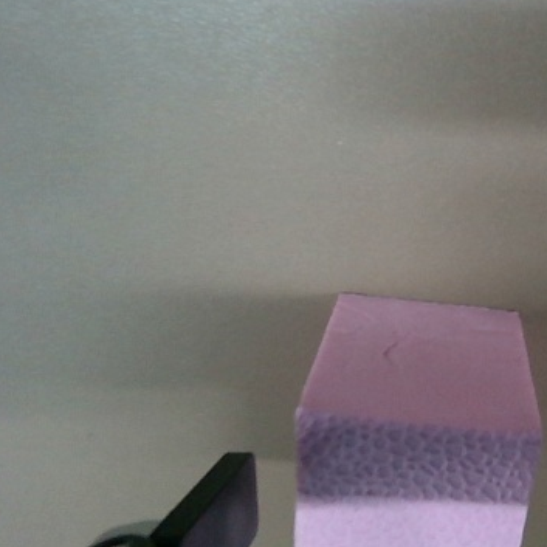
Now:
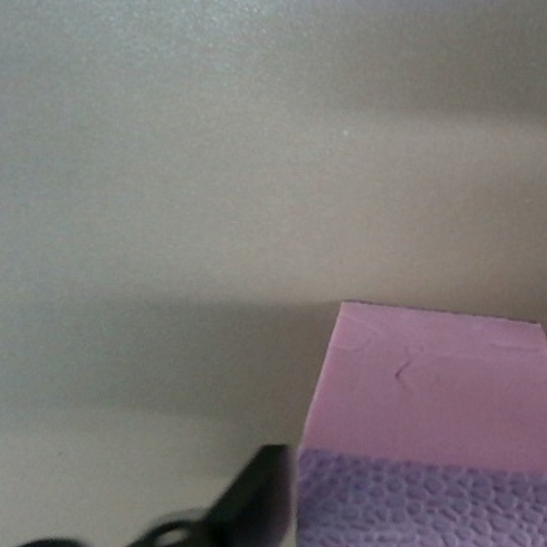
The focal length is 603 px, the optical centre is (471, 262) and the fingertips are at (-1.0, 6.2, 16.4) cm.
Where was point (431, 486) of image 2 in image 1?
[412, 443]
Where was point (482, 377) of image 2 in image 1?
[461, 355]
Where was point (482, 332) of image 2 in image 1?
[464, 319]
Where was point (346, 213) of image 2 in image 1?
[342, 213]
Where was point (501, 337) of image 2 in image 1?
[480, 322]
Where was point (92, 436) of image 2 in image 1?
[117, 418]
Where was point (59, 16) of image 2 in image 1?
[95, 47]
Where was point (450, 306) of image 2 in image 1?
[436, 297]
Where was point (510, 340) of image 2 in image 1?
[489, 325]
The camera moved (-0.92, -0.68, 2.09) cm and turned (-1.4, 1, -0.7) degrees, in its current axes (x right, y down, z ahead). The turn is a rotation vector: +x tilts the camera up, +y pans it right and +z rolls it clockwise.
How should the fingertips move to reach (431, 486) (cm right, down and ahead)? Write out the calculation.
In image 1: (412, 443)
Lens distortion: small
Without the rotation = (412, 443) rotated by (1.4, -1, 0.7) degrees = (400, 427)
Disparity in y = 427 - 486 = -59 px
Pixels from centre = 427 - 262 = 165 px
Depth = (focal length * move down - pixels from centre * move ahead) / disparity = (603 * (-0.68) - 165 * 2.09) / (-59) = (-410.04 - 344.85) / (-59) = -754.89 / (-59) = 12.8 cm
Right of the camera = (x - centre x) * depth / focal length = (431 - 471) * 12.8 / 603 = -0.8 cm
Down from the camera = (y - centre y) * depth / focal length = (486 - 262) * 12.8 / 603 = 4.8 cm
From the fingertips = (right, down, depth) - fingertips = (-0.8, 4.8, 12.8) - (-1.0, 6.2, 16.4) = (0.2, -1.4, -3.6) cm
Is that point where the fingertips would close? maybe
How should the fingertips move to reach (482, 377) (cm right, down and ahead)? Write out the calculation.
In image 1: (461, 355)
Lens distortion: small
Without the rotation = (461, 355) rotated by (1.4, -1, 0.7) degrees = (449, 340)
Disparity in y = 340 - 377 = -37 px
Pixels from centre = 340 - 262 = 78 px
Depth = (focal length * move down - pixels from centre * move ahead) / disparity = (603 * (-0.68) - 78 * 2.09) / (-37) = (-410.04 - 163.02) / (-37) = -573.06 / (-37) = 15.5 cm
Right of the camera = (x - centre x) * depth / focal length = (482 - 471) * 15.5 / 603 = 0.3 cm
Down from the camera = (y - centre y) * depth / focal length = (377 - 262) * 15.5 / 603 = 3.0 cm
From the fingertips = (right, down, depth) - fingertips = (0.3, 3.0, 15.5) - (-1.0, 6.2, 16.4) = (1.3, -3.2, -0.9) cm
Is that point where the fingertips would close? no
